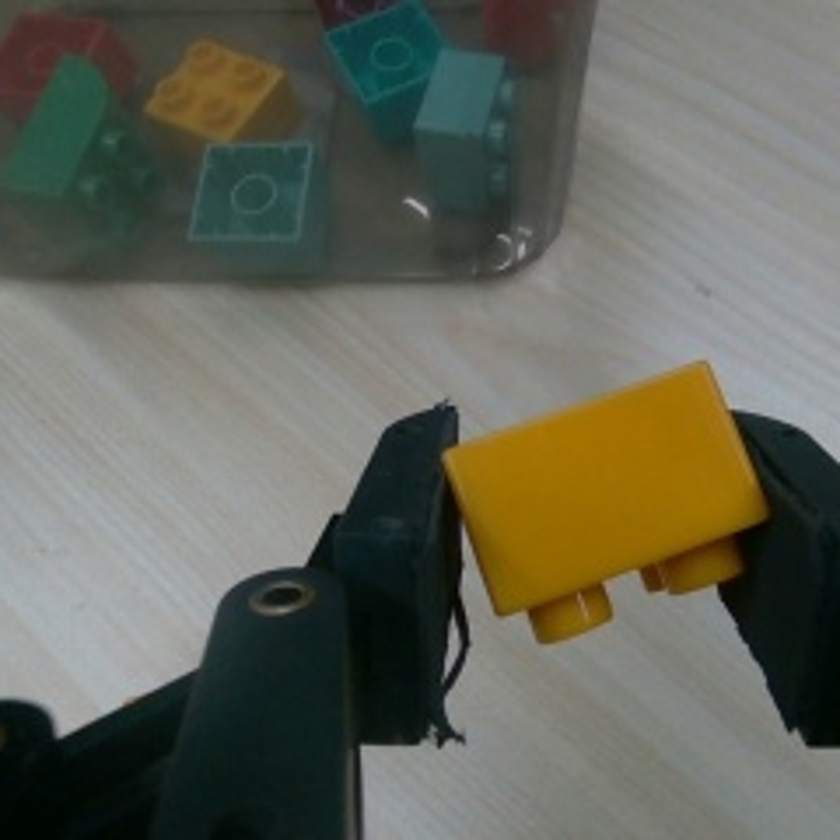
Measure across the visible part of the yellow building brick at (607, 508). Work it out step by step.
Physical size ≈ 3.2 cm
Endpoints: (478, 554), (752, 458)
Size in the image = sqrt((752 - 478)^2 + (554 - 458)^2) = 290 px
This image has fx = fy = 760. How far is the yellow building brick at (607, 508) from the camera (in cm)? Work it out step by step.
Distance from the camera = focal length * physical size / size in the image = 760 * 3.2 / 290 = 8.4 cm
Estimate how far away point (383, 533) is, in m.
0.073
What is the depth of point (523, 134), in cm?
16.6
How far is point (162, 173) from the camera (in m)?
0.174
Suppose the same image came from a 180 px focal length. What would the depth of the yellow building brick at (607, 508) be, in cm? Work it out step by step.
Distance from the camera = focal length * physical size / size in the image = 180 * 3.2 / 290 = 2.0 cm
